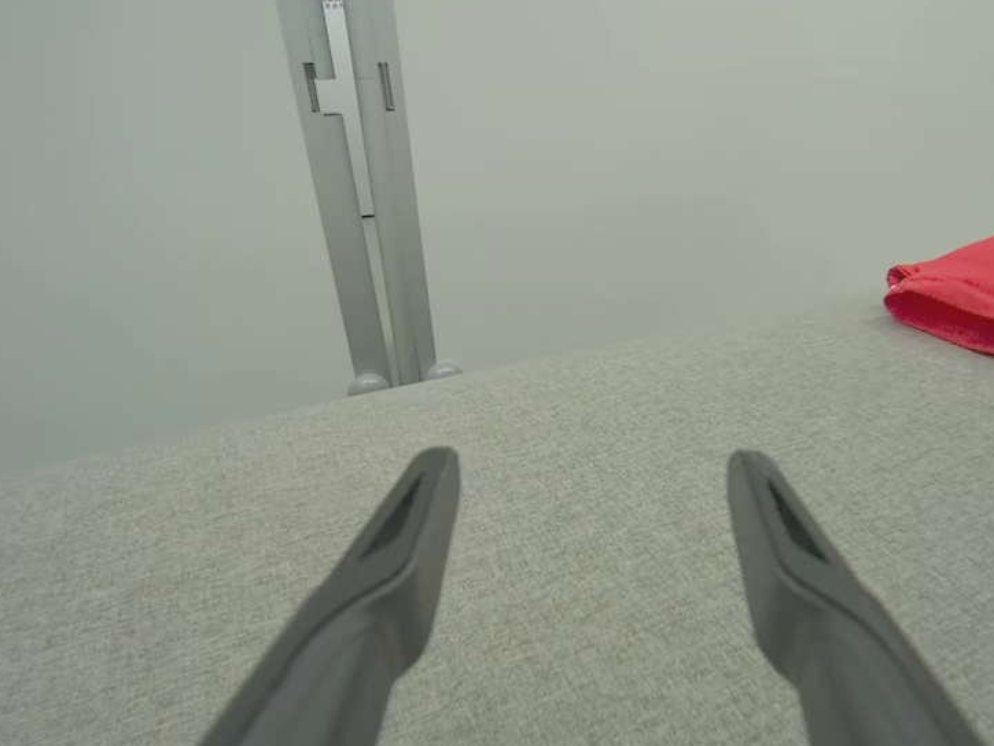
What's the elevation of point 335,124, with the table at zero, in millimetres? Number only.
85
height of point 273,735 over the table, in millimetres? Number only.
84
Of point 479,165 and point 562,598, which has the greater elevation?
point 479,165
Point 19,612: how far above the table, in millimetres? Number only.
0
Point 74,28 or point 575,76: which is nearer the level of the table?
point 575,76
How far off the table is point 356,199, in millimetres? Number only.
25
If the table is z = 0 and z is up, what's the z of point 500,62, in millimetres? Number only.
125
